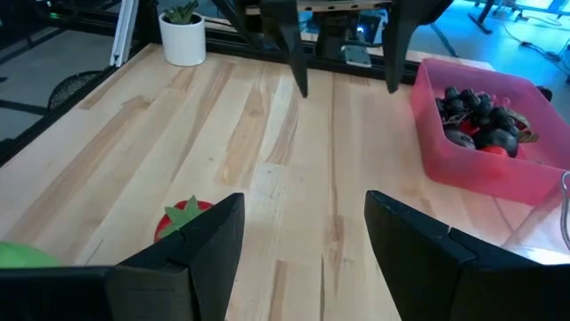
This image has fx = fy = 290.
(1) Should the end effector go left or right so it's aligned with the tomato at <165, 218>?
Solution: Left.
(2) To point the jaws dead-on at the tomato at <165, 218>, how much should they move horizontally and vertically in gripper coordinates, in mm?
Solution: 106mm left, then 71mm down.
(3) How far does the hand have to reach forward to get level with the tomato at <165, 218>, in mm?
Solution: 105mm.
